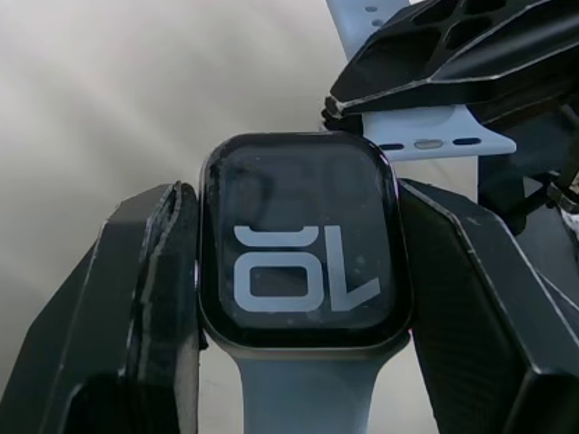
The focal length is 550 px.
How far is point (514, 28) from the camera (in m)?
0.105
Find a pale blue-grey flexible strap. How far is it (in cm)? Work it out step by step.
Location: (306, 406)
Opposite edges: (244, 427), (366, 427)
Span in the image = 366 - 244 = 122 px
True span ≈ 2.0 cm
Depth = focal length · true span / span in the image = 550 · 2.0 / 122 = 9.0 cm
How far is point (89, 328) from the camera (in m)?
0.060
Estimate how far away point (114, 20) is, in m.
0.182
